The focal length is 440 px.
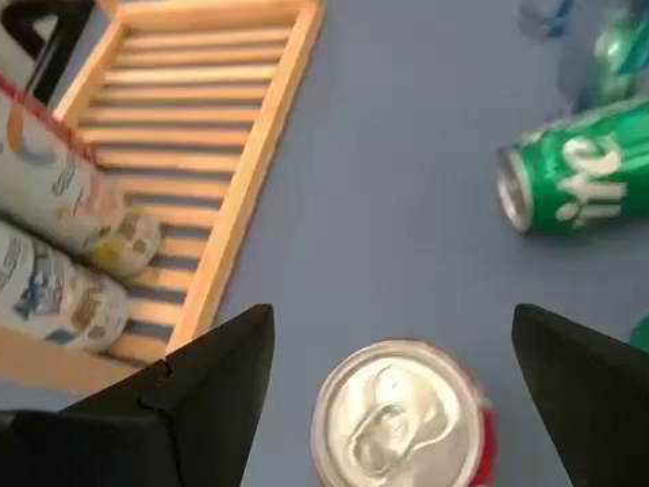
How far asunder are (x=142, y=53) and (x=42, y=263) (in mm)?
318

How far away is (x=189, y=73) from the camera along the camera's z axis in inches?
17.66

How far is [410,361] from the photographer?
0.150 m

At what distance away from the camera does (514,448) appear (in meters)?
0.231

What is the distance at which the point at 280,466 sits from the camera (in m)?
0.260

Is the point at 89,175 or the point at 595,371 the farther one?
the point at 89,175

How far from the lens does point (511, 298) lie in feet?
0.882

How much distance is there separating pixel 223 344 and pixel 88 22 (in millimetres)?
622

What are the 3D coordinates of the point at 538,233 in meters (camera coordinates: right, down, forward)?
(0.129, -0.006, 0.254)

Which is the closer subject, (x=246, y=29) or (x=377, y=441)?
(x=377, y=441)

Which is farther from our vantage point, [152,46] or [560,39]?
[152,46]

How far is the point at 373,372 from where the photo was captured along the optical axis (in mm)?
150

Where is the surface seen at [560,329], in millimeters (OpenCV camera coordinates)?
(48, 17, 85)

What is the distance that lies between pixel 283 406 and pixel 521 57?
0.329 metres

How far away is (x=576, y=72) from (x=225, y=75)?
31.1 cm

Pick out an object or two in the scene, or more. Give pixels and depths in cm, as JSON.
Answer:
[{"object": "upright red can", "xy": [406, 414], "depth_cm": 14.2}]

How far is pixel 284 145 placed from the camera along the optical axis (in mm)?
380

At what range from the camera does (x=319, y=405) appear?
0.148 m
